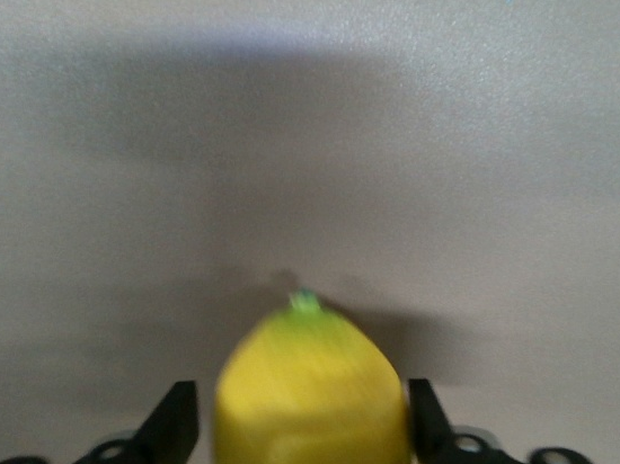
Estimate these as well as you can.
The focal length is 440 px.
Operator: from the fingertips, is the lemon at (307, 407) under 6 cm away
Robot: yes
